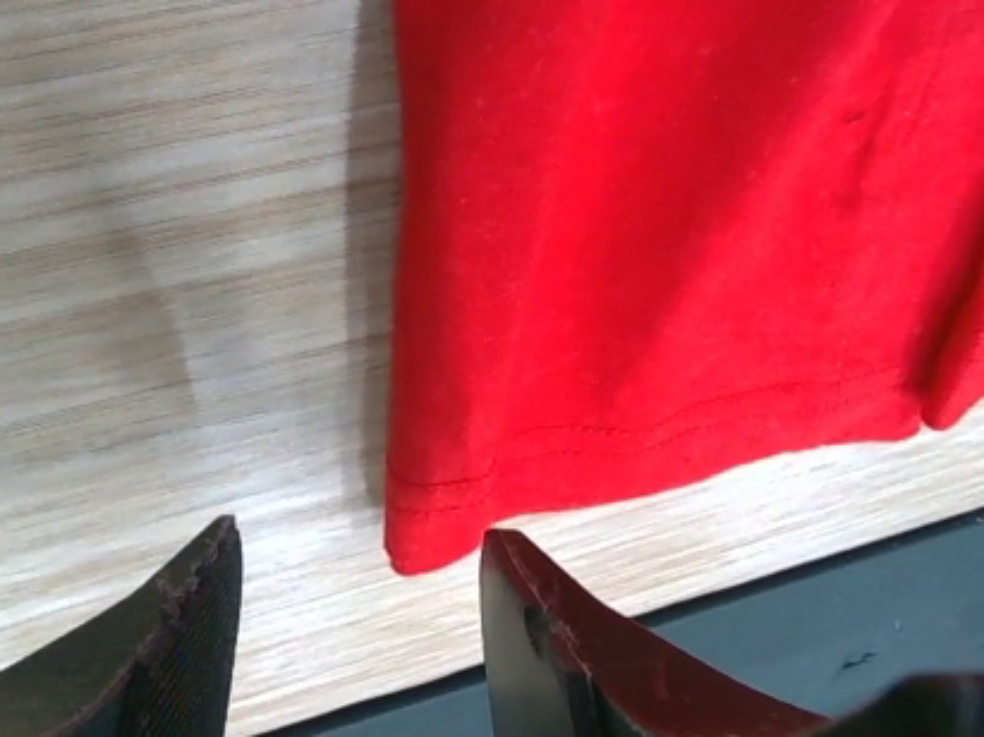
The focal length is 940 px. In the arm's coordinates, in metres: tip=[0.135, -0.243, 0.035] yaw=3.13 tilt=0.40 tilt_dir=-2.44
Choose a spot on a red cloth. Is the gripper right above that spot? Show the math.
Red cloth: at (781, 132)
Where the gripper would land: (320, 447)
Gap right in the picture ≈ 0.072 m
Gap up in the picture ≈ 0.055 m
Picture right, in the arm's axes = (cos(yaw), sin(yaw)) = (cos(3.13), sin(3.13)) = (-1.000, 0.012)
Picture up, in the arm's axes = (-sin(yaw), cos(yaw)) = (-0.012, -1.000)
Move = gap right × picture right + gap up × picture up = 0.072 × (-1.000, 0.012) + 0.055 × (-0.012, -1.000) = (-0.073, -0.054) m
Goal = tip + move = (0.135, -0.243) + (-0.073, -0.054) = (0.062, -0.297) m
Distance to move = √((-0.073)² + (-0.054)²) = 0.091 m
Lined up (within 0.02 m)? 0.091 ≥ 0.02, so no
